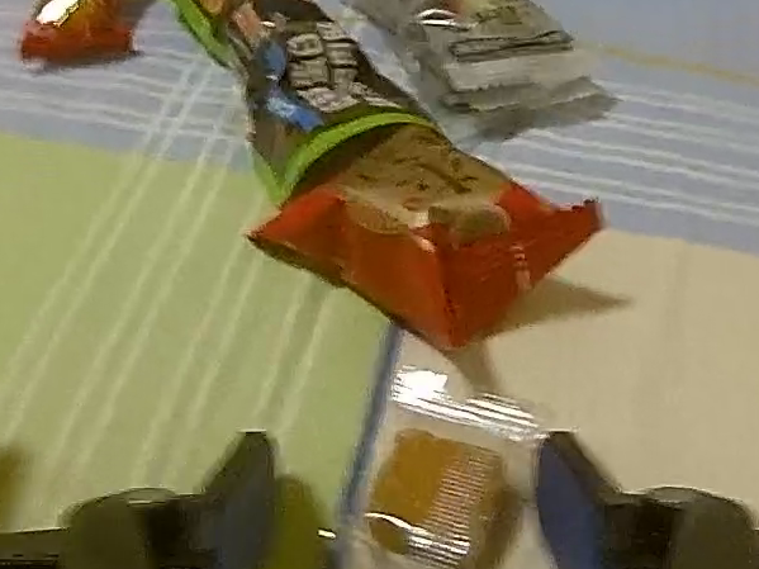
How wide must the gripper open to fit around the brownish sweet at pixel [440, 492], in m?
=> 0.021
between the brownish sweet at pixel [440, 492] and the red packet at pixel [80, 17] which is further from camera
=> red packet
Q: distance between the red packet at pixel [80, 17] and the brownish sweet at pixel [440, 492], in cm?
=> 17.8
